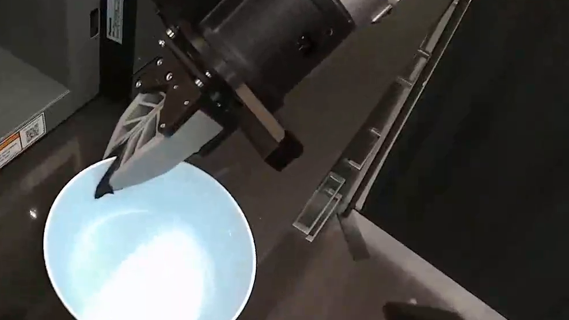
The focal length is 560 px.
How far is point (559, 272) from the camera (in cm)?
123.3
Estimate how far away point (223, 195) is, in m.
0.338
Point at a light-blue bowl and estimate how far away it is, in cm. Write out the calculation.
Pixel: (148, 264)
Endpoints: (43, 252), (255, 262)
Size in the image = √((255 - 43)² + (262 - 252)²) = 212 px
Real size ≈ 12.1 cm
Distance from the camera = focal length × real size / size in the image = 560 × 12.1 / 212 = 32.0 cm
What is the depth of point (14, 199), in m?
0.498
